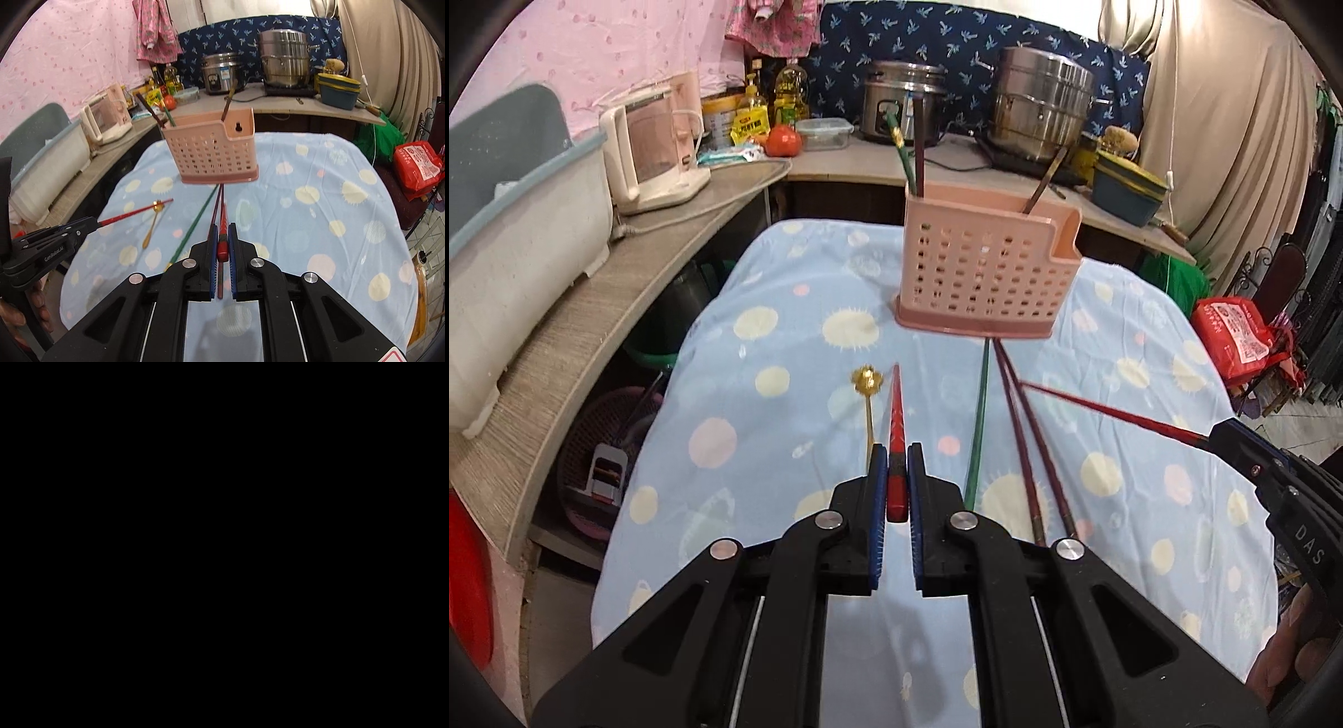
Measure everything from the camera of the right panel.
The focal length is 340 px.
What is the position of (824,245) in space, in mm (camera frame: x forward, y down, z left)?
(456, -165, 101)

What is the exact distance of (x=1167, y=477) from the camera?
0.26 m

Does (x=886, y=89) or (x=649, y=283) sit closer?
(x=649, y=283)

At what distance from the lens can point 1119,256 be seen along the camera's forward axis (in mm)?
811

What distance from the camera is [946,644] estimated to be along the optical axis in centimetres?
17.0

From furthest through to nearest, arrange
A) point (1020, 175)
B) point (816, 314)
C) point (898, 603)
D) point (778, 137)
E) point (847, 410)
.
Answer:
point (1020, 175), point (778, 137), point (816, 314), point (847, 410), point (898, 603)

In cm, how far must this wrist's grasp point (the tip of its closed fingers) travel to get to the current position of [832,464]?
14.5

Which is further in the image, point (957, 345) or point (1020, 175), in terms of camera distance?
point (1020, 175)

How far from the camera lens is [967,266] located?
31.2 centimetres

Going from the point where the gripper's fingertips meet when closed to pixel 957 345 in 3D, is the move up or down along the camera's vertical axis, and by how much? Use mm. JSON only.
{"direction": "up", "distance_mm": 53}

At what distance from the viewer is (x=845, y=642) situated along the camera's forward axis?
166 millimetres

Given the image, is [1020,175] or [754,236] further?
[1020,175]

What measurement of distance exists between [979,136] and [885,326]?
35.11 inches

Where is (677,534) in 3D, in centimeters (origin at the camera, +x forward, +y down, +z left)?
(19.8, 13.0, 16.7)

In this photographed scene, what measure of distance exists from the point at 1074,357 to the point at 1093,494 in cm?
16.8

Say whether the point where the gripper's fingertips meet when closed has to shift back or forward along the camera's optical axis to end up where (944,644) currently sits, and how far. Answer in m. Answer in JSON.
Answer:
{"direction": "forward", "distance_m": 0.039}

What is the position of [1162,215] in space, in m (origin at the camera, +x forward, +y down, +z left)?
(0.777, -0.469, -0.843)

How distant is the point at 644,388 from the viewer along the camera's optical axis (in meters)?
0.50

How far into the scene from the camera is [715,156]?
0.63 metres

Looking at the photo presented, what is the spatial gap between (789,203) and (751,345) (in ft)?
2.06

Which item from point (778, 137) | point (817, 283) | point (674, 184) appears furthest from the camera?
point (778, 137)

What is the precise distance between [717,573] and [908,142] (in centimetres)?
103.8

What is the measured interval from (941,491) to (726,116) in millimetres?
1004

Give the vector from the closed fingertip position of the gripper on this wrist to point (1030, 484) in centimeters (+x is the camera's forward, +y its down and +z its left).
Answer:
(12.5, 6.5, -10.9)

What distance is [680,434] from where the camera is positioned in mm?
257

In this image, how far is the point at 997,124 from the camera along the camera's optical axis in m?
0.74

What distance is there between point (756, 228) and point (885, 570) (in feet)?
2.45
